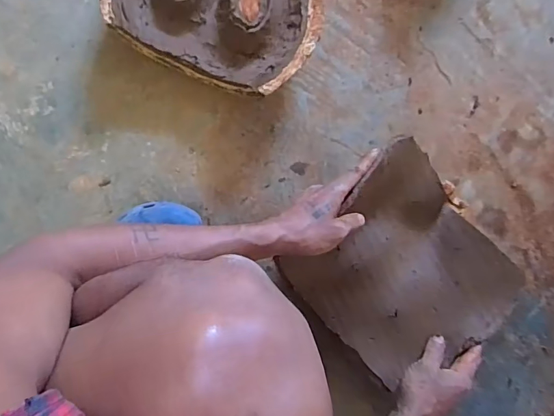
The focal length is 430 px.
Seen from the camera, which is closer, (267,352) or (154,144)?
(267,352)

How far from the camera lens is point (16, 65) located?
1.873 ft

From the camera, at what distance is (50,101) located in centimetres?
58.0

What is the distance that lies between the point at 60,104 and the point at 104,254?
1.034 feet

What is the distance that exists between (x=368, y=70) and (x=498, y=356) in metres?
0.491

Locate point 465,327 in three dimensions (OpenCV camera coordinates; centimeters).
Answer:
(25.6, 16.5, 62.7)

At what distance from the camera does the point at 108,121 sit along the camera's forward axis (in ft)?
1.965

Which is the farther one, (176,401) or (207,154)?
(207,154)

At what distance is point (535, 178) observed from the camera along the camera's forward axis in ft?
2.342

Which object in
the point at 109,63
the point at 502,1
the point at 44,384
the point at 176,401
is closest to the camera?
the point at 176,401

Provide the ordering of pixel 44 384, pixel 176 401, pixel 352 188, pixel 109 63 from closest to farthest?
1. pixel 176 401
2. pixel 44 384
3. pixel 352 188
4. pixel 109 63

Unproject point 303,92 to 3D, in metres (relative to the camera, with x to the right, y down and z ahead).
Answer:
(0.036, -0.170, 0.646)

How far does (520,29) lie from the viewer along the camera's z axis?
0.689m

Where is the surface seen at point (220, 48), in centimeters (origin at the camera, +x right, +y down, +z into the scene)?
(-7.7, -21.4, 57.8)

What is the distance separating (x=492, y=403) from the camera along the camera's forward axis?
723 millimetres

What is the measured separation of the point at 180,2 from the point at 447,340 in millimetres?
581

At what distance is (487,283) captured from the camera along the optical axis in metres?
0.626

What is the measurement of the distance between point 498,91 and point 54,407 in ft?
2.345

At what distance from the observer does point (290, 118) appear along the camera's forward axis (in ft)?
2.110

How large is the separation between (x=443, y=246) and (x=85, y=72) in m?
0.558

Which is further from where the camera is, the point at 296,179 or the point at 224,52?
the point at 296,179

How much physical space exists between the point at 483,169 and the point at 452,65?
165 millimetres

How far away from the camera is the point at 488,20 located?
0.688 meters
